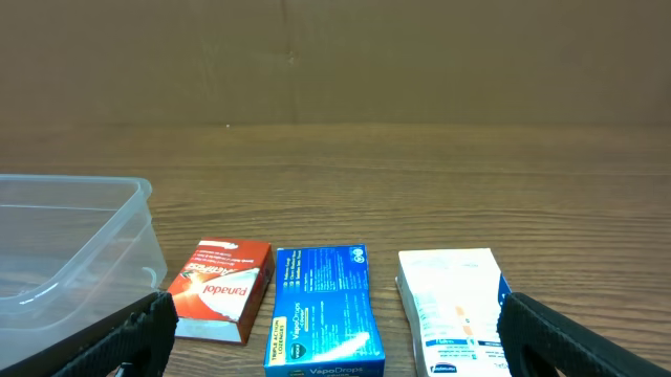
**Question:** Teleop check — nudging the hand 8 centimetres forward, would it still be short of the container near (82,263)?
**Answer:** yes

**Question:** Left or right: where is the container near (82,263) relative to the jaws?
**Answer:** left

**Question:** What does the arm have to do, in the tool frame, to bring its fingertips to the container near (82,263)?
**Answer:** left: 16.7 centimetres, then down: 6.8 centimetres, then forward: 11.0 centimetres

